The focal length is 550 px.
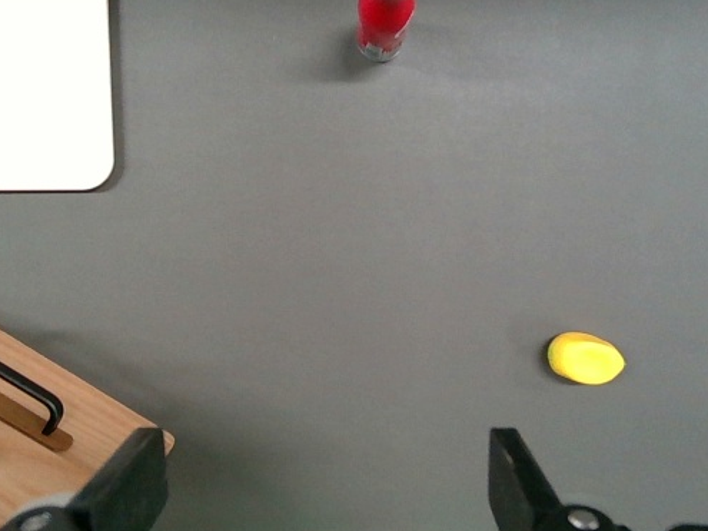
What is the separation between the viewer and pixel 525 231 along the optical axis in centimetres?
64.0

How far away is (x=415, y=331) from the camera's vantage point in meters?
0.651

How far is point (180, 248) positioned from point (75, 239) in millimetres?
122

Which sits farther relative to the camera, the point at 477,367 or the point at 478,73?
the point at 477,367

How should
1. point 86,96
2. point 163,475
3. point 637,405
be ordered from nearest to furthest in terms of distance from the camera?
point 163,475 < point 86,96 < point 637,405

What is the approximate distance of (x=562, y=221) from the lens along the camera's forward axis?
0.640 m

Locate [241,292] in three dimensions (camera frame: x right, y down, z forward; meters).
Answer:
(-0.131, 0.031, 0.641)

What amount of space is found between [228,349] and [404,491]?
0.898ft

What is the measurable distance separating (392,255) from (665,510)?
18.43 inches

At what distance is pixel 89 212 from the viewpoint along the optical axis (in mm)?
626

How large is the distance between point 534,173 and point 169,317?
45.4cm

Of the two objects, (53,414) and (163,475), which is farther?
(53,414)

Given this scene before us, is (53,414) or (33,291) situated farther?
(33,291)

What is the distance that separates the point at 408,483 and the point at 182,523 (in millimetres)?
278

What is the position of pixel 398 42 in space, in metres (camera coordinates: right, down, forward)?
(0.046, -0.232, 0.564)

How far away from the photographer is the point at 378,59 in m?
0.610

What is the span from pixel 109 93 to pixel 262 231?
22.9cm

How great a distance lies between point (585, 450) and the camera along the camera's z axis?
67.4 cm

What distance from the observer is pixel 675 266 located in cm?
64.9

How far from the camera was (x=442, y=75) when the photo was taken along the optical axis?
61.8cm

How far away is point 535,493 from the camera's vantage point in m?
0.108

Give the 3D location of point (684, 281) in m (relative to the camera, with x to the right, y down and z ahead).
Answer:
(0.394, 0.019, 0.652)

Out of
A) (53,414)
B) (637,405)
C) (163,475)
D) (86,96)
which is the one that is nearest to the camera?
(163,475)
